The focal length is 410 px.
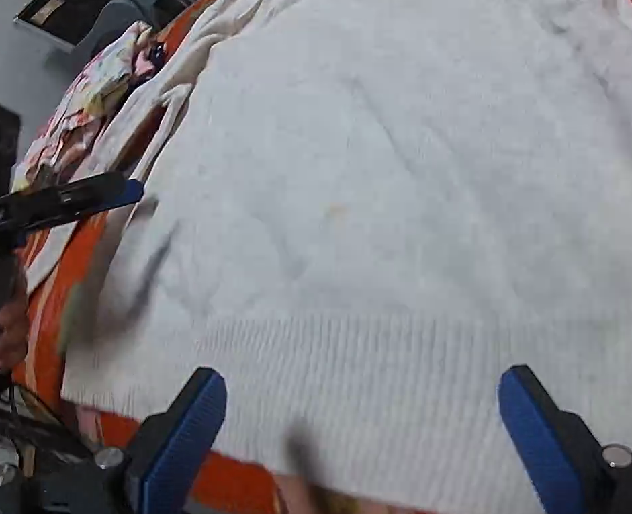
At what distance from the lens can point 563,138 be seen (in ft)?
0.406

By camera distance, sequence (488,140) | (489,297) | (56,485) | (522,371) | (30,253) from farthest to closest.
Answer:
(30,253) > (488,140) > (489,297) > (522,371) > (56,485)

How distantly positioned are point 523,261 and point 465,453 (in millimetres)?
63

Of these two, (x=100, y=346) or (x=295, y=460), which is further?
(x=100, y=346)

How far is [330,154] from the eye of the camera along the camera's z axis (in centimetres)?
19.4

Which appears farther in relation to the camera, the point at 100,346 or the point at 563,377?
the point at 100,346

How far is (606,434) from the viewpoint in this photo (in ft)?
0.268

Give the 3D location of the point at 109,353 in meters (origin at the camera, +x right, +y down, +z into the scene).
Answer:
(-0.148, 0.067, 0.261)

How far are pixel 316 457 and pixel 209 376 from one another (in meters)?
0.056

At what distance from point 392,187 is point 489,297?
62 mm

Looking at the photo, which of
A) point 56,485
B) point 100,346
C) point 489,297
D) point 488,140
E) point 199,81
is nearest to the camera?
point 56,485

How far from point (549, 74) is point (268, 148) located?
0.510ft

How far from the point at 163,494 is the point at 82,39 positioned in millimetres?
1406

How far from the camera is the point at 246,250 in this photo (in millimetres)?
203

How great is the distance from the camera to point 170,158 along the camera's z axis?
32.7 centimetres

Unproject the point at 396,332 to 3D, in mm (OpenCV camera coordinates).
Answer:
(27, 26, 137)

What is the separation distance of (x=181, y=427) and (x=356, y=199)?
11.7 centimetres

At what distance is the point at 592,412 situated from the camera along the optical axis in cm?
8.7

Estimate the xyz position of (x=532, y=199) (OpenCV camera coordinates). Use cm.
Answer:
(7.2, -2.0, 12.3)

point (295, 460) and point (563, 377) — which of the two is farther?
point (295, 460)

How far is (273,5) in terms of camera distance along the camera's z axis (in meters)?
0.354

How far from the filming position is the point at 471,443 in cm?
10.6

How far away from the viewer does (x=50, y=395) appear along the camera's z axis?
1.111 ft
